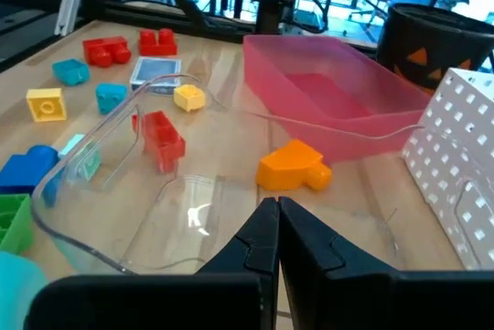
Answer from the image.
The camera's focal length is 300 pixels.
What is the lateral distance, with direction, from the gripper tips to the yellow brick near (x=46, y=101) in cm? A rough figure will do.
Just about 24cm to the left.
By how much should the gripper move forward to bring its tips level with the yellow brick near (x=46, y=101) in cm? A rough figure will do.
Something like 24cm.
